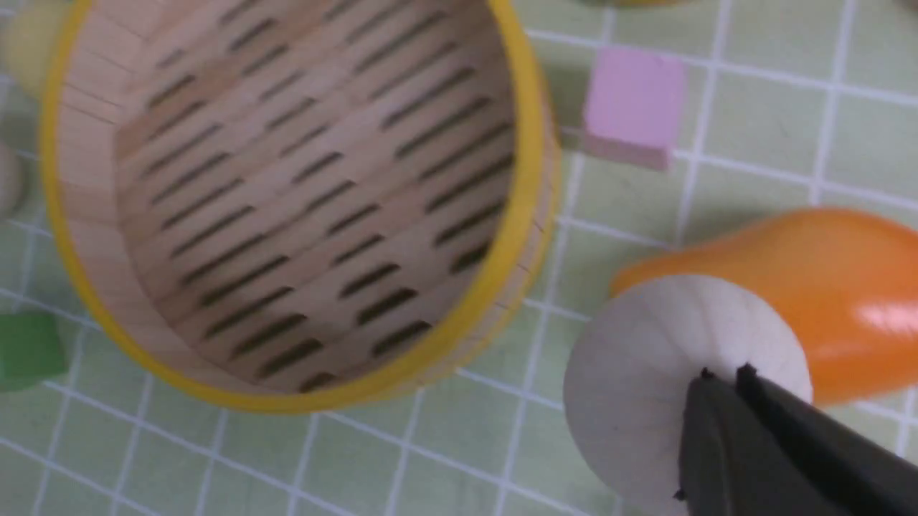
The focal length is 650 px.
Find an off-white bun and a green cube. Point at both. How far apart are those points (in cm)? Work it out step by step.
Off-white bun: pixel (686, 323), depth ≈ 11.8 cm
Green cube: pixel (33, 357), depth ≈ 34.2 cm
Difference across the image ≈ 27.2 cm
Depth difference = 34.2 − 11.8 = 22.4 cm
Distance = √(difference across the image² + depth difference²) = √(27.2² + 22.4²) = 35.2 cm
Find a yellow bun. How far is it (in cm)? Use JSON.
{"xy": [33, 29], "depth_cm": 33.0}
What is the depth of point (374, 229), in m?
0.283
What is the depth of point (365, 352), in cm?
27.8
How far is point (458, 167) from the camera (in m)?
0.275
